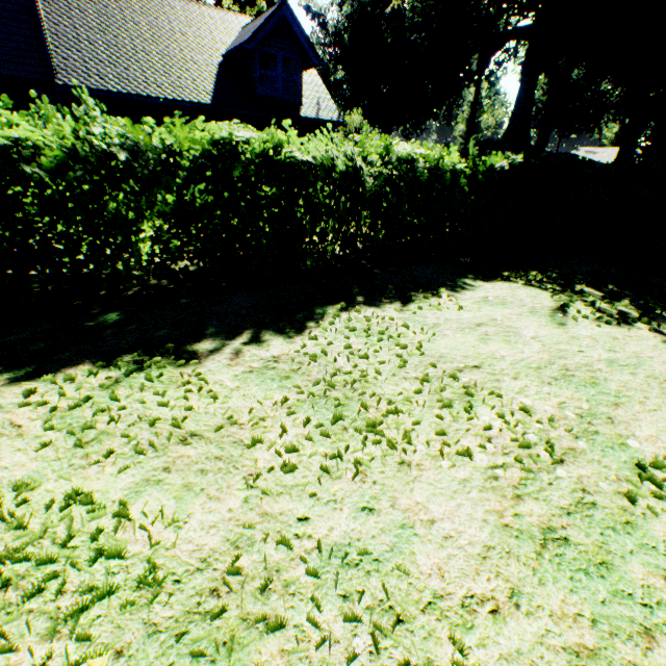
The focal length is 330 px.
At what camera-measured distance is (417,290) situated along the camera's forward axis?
5.95m

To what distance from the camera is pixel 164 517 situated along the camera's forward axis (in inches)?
87.7

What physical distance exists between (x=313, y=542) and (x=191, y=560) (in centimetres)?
74

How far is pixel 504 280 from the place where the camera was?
6746 mm

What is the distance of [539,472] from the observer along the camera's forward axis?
2.58 meters

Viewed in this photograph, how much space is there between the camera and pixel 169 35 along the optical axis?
13.1m

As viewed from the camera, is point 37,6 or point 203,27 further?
point 203,27

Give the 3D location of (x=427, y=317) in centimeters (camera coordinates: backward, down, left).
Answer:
(-491, -22, -139)

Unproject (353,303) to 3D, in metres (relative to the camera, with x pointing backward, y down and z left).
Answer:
(-5.26, -0.47, -0.32)

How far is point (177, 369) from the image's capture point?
3482mm

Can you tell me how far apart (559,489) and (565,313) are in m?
3.87

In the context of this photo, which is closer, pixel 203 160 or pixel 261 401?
pixel 261 401

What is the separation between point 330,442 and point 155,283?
4.36 metres

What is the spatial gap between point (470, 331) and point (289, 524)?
3456 mm

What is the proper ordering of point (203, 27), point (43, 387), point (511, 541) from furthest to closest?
point (203, 27) → point (43, 387) → point (511, 541)

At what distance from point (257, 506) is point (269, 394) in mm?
1189

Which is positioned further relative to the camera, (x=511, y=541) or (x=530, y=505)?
(x=530, y=505)

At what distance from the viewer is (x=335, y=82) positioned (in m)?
53.6

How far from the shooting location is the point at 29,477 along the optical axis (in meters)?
2.30

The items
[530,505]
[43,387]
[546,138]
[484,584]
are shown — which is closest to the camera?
[484,584]

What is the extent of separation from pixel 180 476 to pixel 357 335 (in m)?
2.45

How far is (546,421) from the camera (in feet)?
10.0

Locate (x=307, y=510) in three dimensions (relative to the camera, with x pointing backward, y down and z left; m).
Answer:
(-2.36, 1.26, 0.18)
